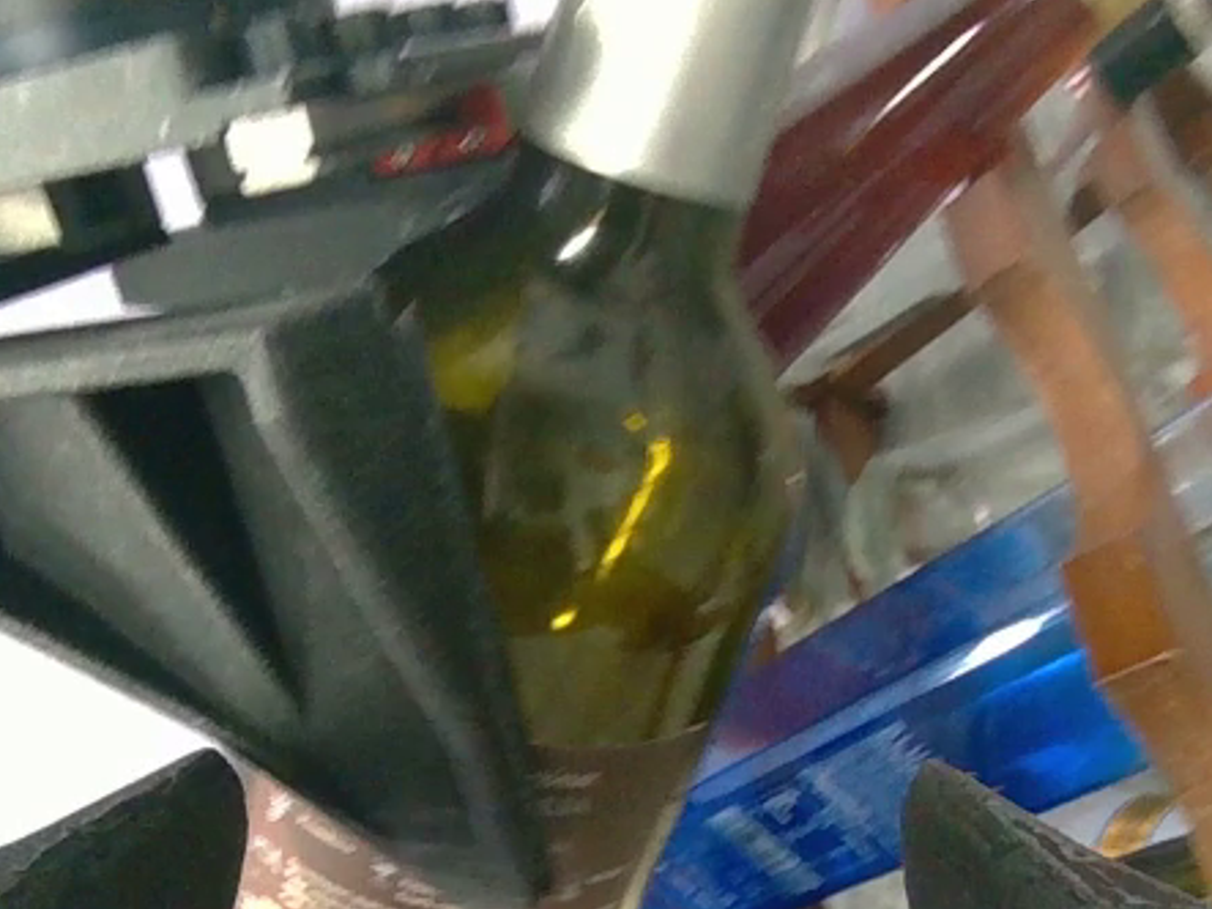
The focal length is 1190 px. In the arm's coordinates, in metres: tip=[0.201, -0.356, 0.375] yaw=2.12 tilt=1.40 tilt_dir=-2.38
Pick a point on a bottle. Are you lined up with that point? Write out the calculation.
Bottle: at (611, 576)
Going straight down, the gripper lands at: (569, 773)
Offset right in the picture ≈ 0.020 m
Offset up in the picture ≈ 0.017 m
Picture right, in the arm's axes = (cos(yaw), sin(yaw)) = (cos(2.12), sin(2.12)) = (-0.522, 0.853)
Picture up, in the arm's axes = (-sin(yaw), cos(yaw)) = (-0.853, -0.522)
Move = offset right × picture right + offset up × picture up = 0.020 × (-0.522, 0.853) + 0.017 × (-0.853, -0.522) = (-0.025, 0.008) m
Goal = tip + move = (0.201, -0.356) + (-0.025, 0.008) = (0.176, -0.348) m
Distance to move = √((-0.025)² + 0.008²) = 0.026 m
Lined up (within 0.02 m)? 0.026 ≥ 0.02, so no
